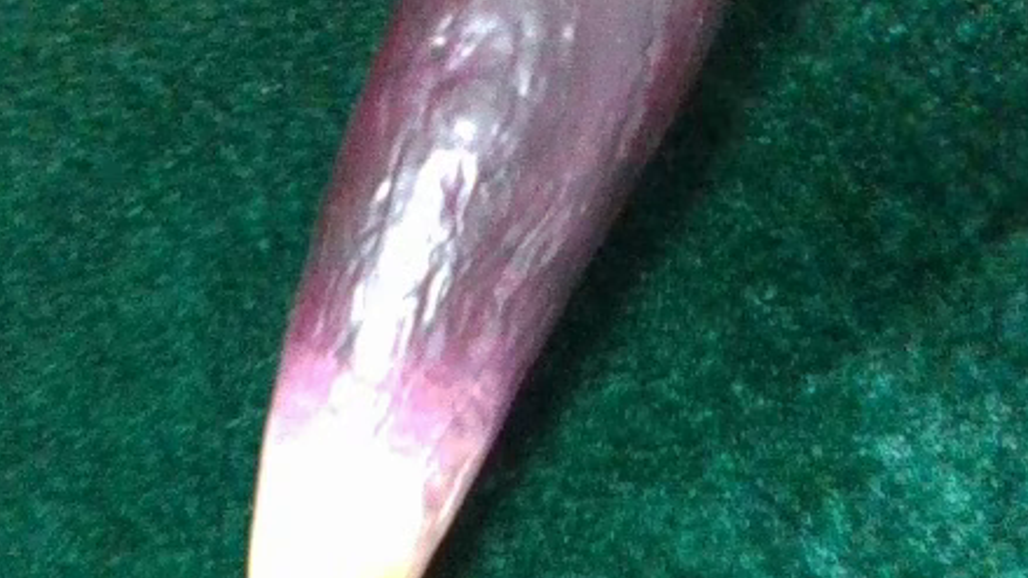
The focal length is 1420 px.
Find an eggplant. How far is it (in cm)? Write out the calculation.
Location: (556, 17)
Edge pixels: (315, 233), (538, 352)
Apparent size = √((538 − 315)² + (352 − 233)²) = 253 px
Physical size ≈ 3.9 cm
Distance from the camera = focal length × physical size / apparent size = 1420 × 3.9 / 253 = 21.9 cm
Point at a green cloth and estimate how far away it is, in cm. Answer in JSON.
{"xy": [811, 508], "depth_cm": 25.0}
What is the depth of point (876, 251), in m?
0.241
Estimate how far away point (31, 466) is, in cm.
26.9
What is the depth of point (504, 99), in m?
0.204
